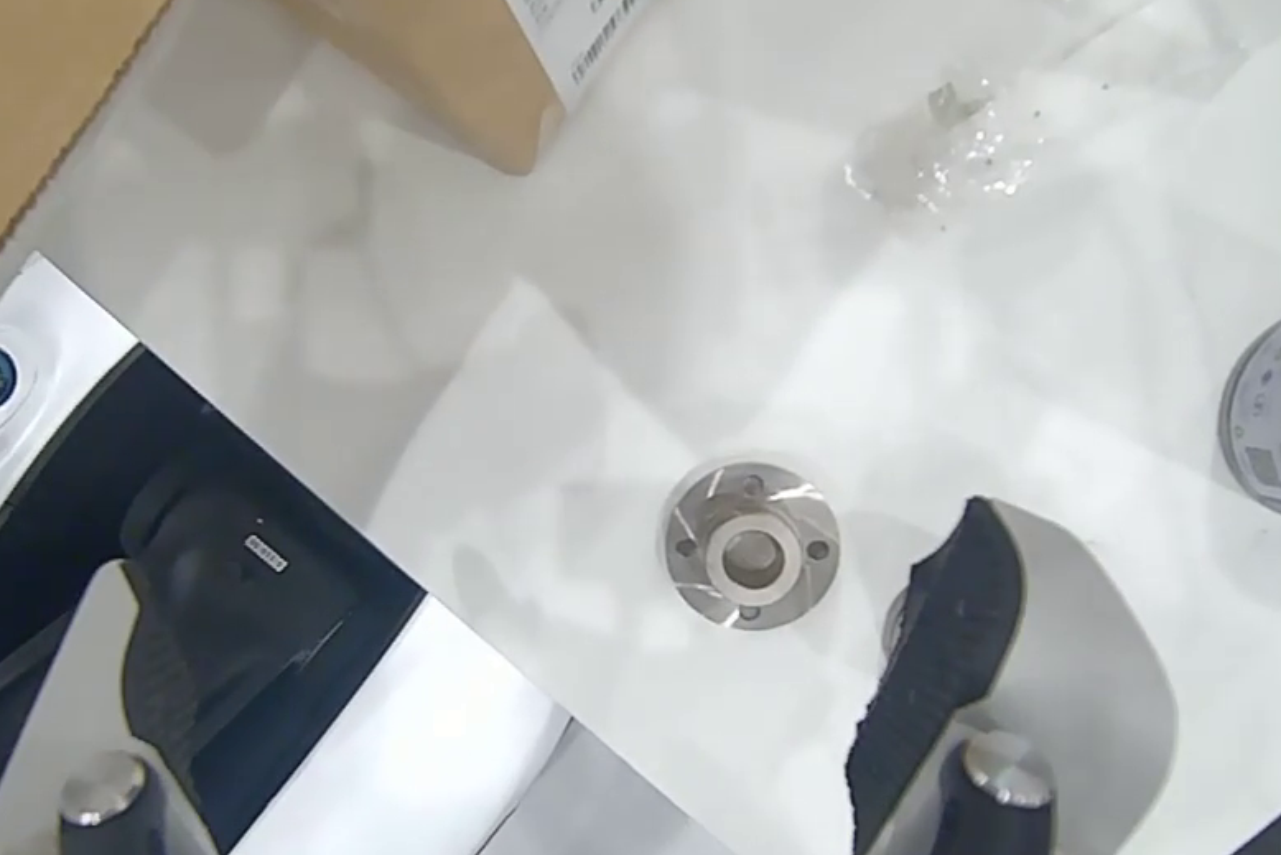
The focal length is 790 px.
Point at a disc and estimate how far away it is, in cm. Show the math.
Location: (754, 542)
Edge pixels: (659, 546), (840, 546)
Size in the image = 840 - 659 = 181 px
True size ≈ 6.0 cm
Depth = focal length · true size / size in the image = 790 · 6.0 / 181 = 26.2 cm
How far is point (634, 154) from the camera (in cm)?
25.4
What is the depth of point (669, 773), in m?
0.29
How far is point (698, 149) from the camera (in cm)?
25.0
